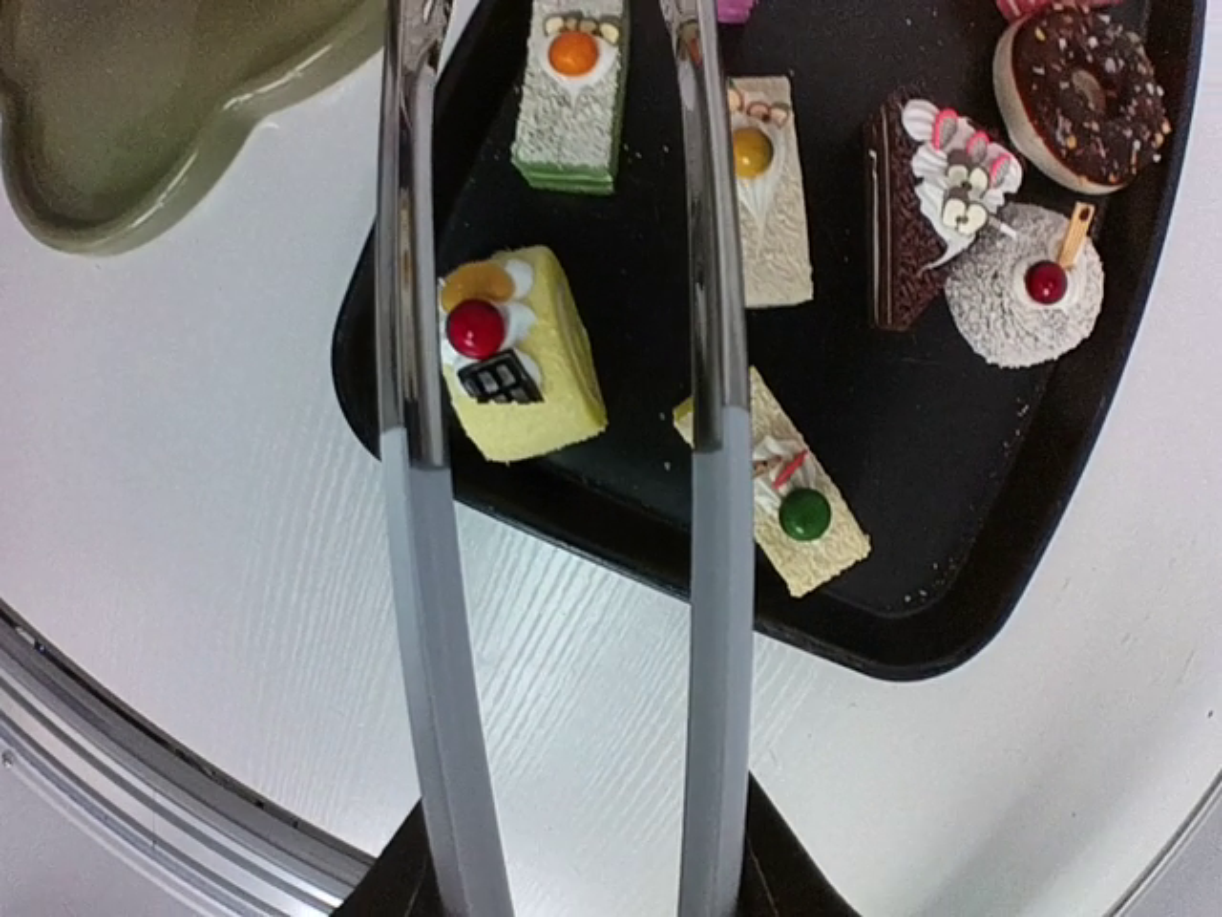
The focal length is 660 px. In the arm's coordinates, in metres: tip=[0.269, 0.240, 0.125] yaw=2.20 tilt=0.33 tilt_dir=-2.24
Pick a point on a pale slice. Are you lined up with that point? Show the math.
Pale slice: pixel (779, 211)
Where the gripper would land: (624, 580)
Offset right in the picture ≈ 0.044 m
Offset up in the picture ≈ 0.106 m
Picture right, in the arm's axes = (cos(yaw), sin(yaw)) = (cos(2.20), sin(2.20)) = (-0.589, 0.808)
Picture up, in the arm's axes = (-sin(yaw), cos(yaw)) = (-0.808, -0.589)
Move = offset right × picture right + offset up × picture up = 0.044 × (-0.589, 0.808) + 0.106 × (-0.808, -0.589) = (-0.112, -0.027) m
Target = tip + move = (0.269, 0.240) + (-0.112, -0.027) = (0.157, 0.213) m
Length of the move = √((-0.112)² + (-0.027)²) = 0.115 m
Lined up (within 0.02 m)? 0.115 ≥ 0.02, so no
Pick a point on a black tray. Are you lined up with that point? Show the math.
Black tray: pixel (917, 642)
Where the gripper would land: (624, 580)
Offset right in the picture ≈ 0.102 m
Offset up in the picture ≈ -0.030 m
Picture right, in the arm's axes = (cos(yaw), sin(yaw)) = (cos(2.20), sin(2.20)) = (-0.589, 0.808)
Picture up, in the arm's axes = (-sin(yaw), cos(yaw)) = (-0.808, -0.589)
Move = offset right × picture right + offset up × picture up = 0.102 × (-0.589, 0.808) + (-0.030) × (-0.808, -0.589) = (-0.036, 0.100) m
Target = tip + move = (0.269, 0.240) + (-0.036, 0.100) = (0.233, 0.340) m
Length of the move = √((-0.036)² + 0.100²) = 0.106 m
Lined up (within 0.02 m)? 0.106 ≥ 0.02, so no
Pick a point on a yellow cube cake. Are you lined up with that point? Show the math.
Yellow cube cake: pixel (526, 373)
Where the gripper would land: (624, 580)
Offset right in the picture ≈ -0.023 m
Offset up in the picture ≈ 0.062 m
Picture right, in the arm's axes = (cos(yaw), sin(yaw)) = (cos(2.20), sin(2.20)) = (-0.589, 0.808)
Picture up, in the arm's axes = (-sin(yaw), cos(yaw)) = (-0.808, -0.589)
Move = offset right × picture right + offset up × picture up = -0.023 × (-0.589, 0.808) + 0.062 × (-0.808, -0.589) = (-0.037, -0.055) m
Target = tip + move = (0.269, 0.240) + (-0.037, -0.055) = (0.232, 0.185) m
Length of the move = √((-0.037)² + (-0.055)²) = 0.066 m
Lined up (within 0.02 m)? 0.066 ≥ 0.02, so no
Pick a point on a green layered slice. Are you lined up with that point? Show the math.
Green layered slice: pixel (569, 96)
Where the gripper would land: (624, 580)
Offset right in the picture ≈ -0.012 m
Offset up in the picture ≈ 0.140 m
Picture right, in the arm's axes = (cos(yaw), sin(yaw)) = (cos(2.20), sin(2.20)) = (-0.589, 0.808)
Picture up, in the arm's axes = (-sin(yaw), cos(yaw)) = (-0.808, -0.589)
Move = offset right × picture right + offset up × picture up = -0.012 × (-0.589, 0.808) + 0.140 × (-0.808, -0.589) = (-0.106, -0.092) m
Target = tip + move = (0.269, 0.240) + (-0.106, -0.092) = (0.163, 0.148) m
Length of the move = √((-0.106)² + (-0.092)²) = 0.140 m
Lined up (within 0.02 m)? 0.140 ≥ 0.02, so no
